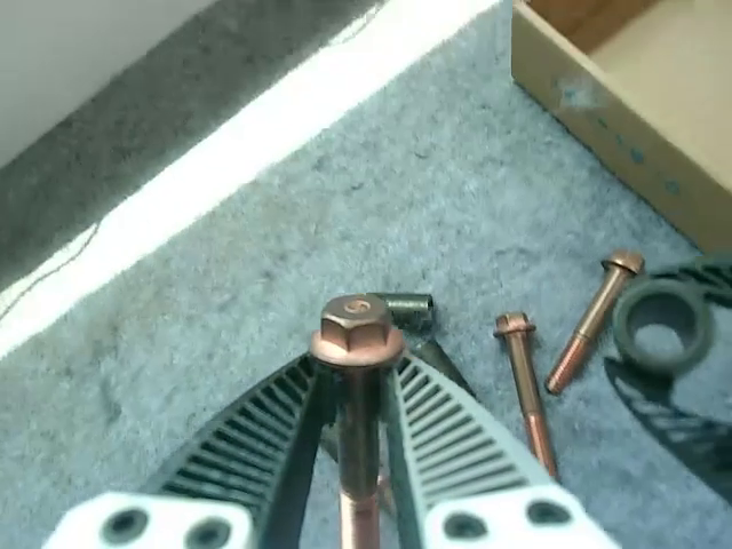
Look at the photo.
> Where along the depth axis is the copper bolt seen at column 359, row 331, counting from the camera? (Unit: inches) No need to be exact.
4in or so.
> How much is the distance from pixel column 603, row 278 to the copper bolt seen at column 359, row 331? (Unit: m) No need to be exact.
That's roughly 0.19m.
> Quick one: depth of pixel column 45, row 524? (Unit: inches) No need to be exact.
Approximately 11in.
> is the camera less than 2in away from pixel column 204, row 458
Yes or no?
No
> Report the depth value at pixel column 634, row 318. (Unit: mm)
About 179mm.
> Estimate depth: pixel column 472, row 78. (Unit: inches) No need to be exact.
That's 12in.
